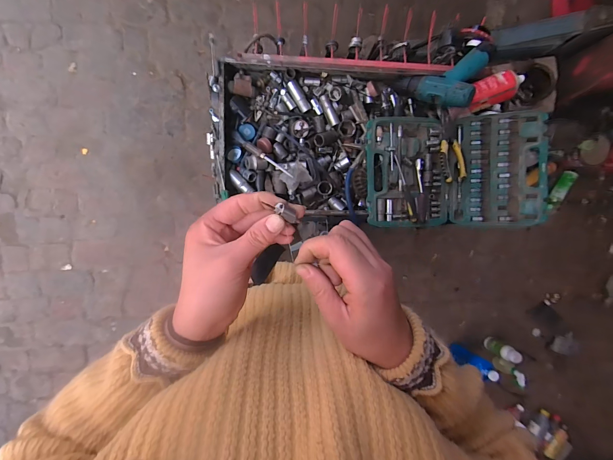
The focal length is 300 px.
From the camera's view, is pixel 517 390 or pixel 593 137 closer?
pixel 593 137

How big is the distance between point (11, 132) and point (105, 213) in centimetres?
48.6

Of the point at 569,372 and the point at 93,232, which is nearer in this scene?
the point at 93,232

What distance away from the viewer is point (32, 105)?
1.267m

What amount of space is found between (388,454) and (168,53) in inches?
61.60

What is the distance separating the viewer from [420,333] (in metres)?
0.260

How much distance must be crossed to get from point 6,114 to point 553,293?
266.9 centimetres

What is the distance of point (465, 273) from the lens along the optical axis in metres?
1.400

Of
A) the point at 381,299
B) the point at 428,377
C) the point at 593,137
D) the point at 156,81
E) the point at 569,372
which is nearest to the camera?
the point at 381,299

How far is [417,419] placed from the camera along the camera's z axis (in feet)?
0.734

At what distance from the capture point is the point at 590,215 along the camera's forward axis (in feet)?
4.456

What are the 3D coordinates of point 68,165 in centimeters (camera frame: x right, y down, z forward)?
(-103.5, -28.3, 129.4)

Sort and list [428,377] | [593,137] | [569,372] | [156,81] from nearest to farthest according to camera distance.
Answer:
[428,377], [593,137], [156,81], [569,372]

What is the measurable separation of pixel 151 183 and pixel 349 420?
1.455 m

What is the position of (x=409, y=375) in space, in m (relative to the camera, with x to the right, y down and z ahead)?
(0.085, 0.119, 0.244)

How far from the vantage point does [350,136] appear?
0.710 metres

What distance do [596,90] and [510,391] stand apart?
1.516 m

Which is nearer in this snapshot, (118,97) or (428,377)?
(428,377)

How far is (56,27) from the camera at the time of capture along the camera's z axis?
1259 mm

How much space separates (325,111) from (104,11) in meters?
1.233

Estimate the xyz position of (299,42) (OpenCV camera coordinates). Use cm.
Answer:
(-3.1, -84.4, 133.7)

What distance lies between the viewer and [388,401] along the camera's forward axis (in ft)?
0.740

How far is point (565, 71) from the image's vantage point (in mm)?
1208
